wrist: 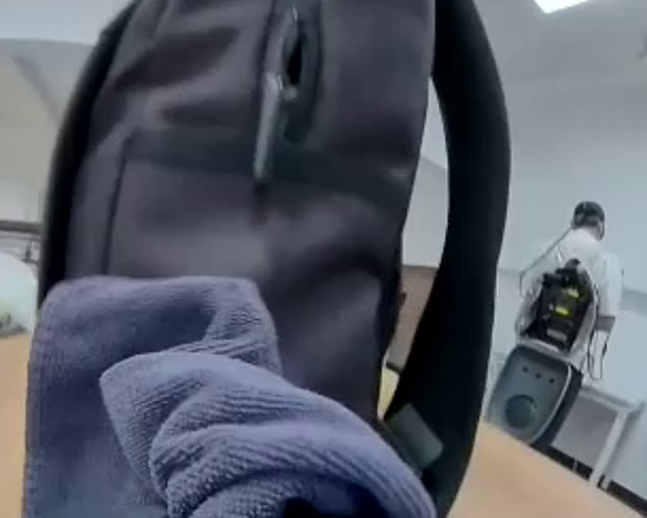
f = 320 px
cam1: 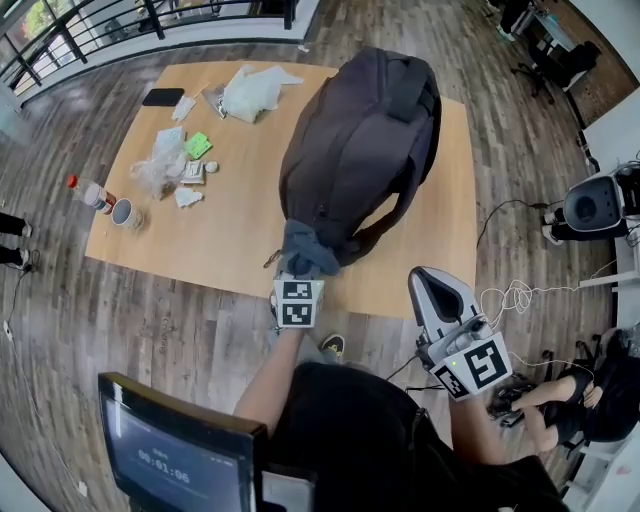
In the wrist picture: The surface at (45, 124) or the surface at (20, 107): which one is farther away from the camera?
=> surface at (45, 124)
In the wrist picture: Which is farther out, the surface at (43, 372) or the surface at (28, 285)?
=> surface at (28, 285)
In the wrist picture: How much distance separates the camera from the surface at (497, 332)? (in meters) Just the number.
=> 3.198
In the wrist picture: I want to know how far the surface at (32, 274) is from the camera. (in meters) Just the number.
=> 0.374
